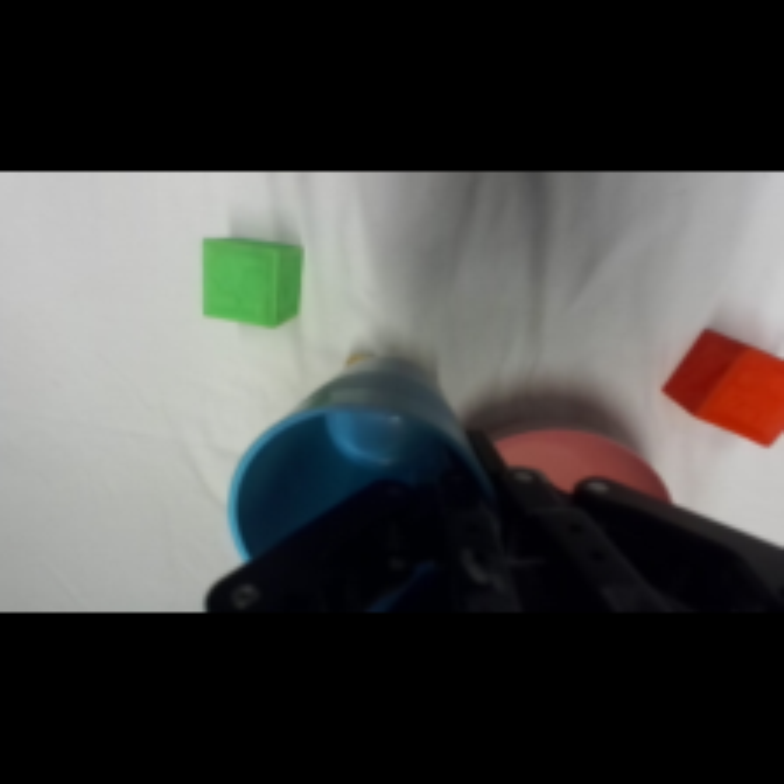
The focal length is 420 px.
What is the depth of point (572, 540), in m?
0.087
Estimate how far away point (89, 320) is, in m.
0.391
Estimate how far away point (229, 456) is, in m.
0.421
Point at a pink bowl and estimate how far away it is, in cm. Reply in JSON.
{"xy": [579, 460], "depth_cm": 36.2}
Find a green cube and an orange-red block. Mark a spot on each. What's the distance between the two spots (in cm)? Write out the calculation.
Green cube: at (250, 281), depth: about 30.6 cm
Orange-red block: at (733, 386), depth: about 28.0 cm
Offset in the image plane: about 33.7 cm
Depth offset = 30.6 - 28.0 = 2.6 cm
Straight-line distance = sqrt(offset in the image plane^2 + depth offset^2) = sqrt(33.7^2 + 2.6^2) = 33.8 cm
